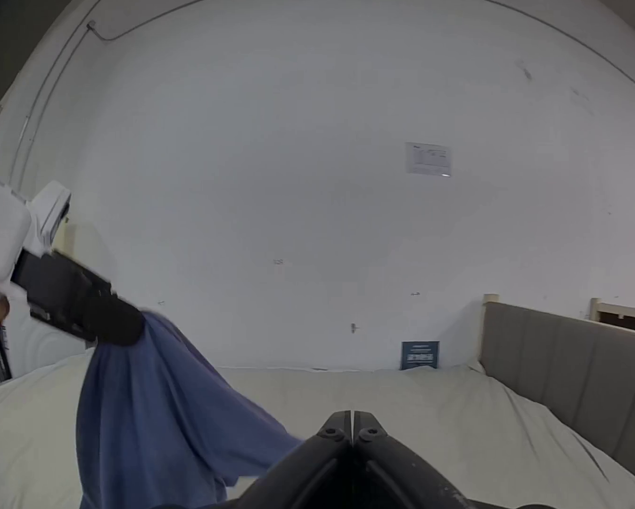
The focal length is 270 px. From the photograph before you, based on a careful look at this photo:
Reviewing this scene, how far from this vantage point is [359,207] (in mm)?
1179

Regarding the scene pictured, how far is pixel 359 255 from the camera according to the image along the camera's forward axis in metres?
1.160

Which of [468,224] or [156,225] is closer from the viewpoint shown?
[468,224]

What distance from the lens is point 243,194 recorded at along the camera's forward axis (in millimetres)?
1244

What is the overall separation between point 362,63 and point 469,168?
81.2cm

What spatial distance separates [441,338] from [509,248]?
0.569 meters

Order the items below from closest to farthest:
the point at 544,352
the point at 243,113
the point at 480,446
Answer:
1. the point at 480,446
2. the point at 544,352
3. the point at 243,113

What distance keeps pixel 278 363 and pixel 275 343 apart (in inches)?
3.63

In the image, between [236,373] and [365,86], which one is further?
[365,86]

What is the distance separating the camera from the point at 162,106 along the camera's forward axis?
1359mm

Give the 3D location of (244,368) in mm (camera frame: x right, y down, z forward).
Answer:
(-330, 482, 1076)

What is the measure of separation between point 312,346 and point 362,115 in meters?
1.126

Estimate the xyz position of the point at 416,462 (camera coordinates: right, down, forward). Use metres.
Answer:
(0.027, 0.060, 0.058)

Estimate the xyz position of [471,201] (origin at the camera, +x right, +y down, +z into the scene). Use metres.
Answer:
(0.719, -0.275, 1.125)

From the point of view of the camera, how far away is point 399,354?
1099 millimetres

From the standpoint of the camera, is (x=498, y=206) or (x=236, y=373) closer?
(x=236, y=373)

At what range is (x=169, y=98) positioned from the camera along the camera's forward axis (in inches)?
53.48

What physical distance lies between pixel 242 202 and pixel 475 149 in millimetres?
1173

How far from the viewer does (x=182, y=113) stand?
1334mm

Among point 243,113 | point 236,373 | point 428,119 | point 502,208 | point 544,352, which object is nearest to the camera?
point 544,352

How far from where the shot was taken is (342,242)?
1173 mm

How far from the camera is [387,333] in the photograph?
1116 mm

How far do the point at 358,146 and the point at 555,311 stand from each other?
4.406 feet
